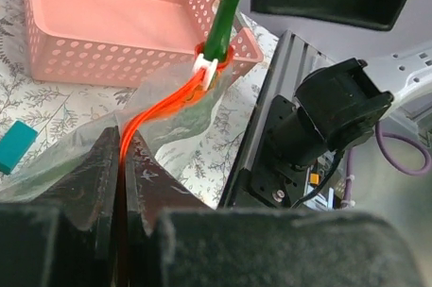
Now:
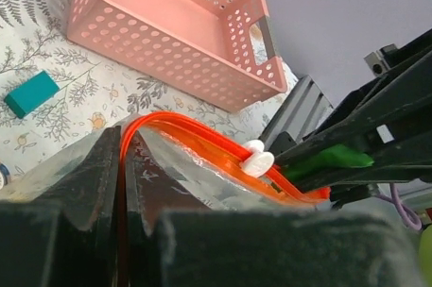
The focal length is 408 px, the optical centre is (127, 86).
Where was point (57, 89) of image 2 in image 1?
[36, 133]
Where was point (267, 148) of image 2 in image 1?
[264, 118]
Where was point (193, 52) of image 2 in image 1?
[157, 53]
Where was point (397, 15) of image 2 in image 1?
out of view
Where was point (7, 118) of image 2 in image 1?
out of view
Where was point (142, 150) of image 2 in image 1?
on the gripper
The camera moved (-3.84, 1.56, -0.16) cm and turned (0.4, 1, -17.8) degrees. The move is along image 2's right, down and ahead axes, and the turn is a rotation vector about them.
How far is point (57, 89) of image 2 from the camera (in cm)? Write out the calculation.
In image 1: (36, 133)
Lens distortion: small
Corrected for the turn = (36, 133) rotated by (-0.4, -1, 17.8) degrees = (18, 105)
Parallax in x = 18 − 57 = -39 px
Pixels from centre = 18 − 127 = -109 px
Depth = (focal length × move right − pixels from centre × move ahead) / parallax = (408 × (-3.84) − (-109) × (-0.16)) / (-39) = (-1566.72 − 17.44) / (-39) = -1584.16 / (-39) = 40.6 cm
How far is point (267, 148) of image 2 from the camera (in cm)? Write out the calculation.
In image 1: (264, 118)
Lens distortion: small
Corrected for the turn = (264, 118) rotated by (-0.4, -1, 17.8) degrees = (240, 160)
Parallax in x = 240 − 267 = -27 px
Pixels from centre = 240 − 127 = 113 px
Depth = (focal length × move right − pixels from centre × move ahead) / parallax = (408 × (-3.84) − 113 × (-0.16)) / (-27) = (-1566.72 − (-18.08)) / (-27) = -1548.64 / (-27) = 57.4 cm
